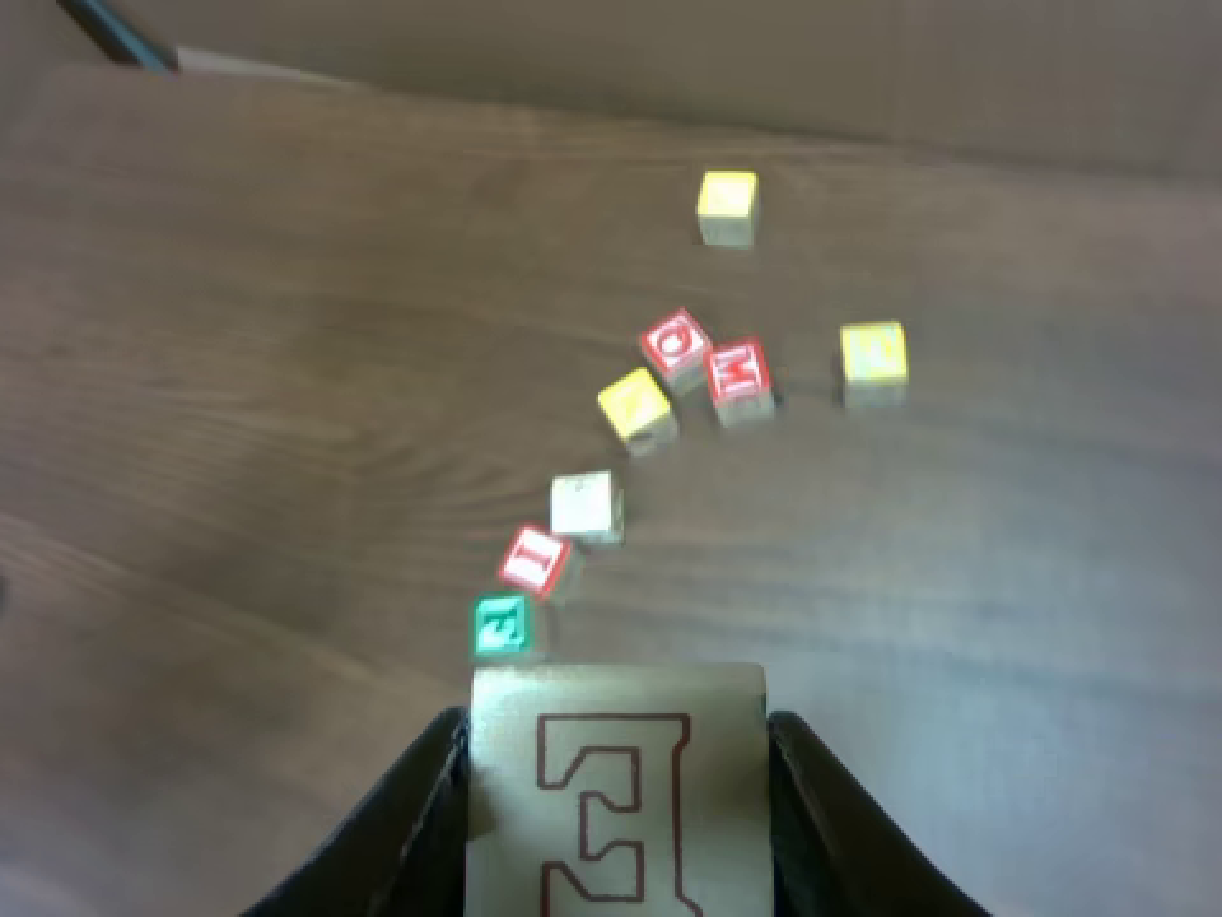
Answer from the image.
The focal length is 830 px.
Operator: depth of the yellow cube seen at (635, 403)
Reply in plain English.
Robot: That's 42.7 cm.
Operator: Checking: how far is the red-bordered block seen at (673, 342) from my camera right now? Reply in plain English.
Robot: Estimated at 43.6 cm.
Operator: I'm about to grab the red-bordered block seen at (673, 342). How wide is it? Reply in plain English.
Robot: It's about 3.4 cm across.
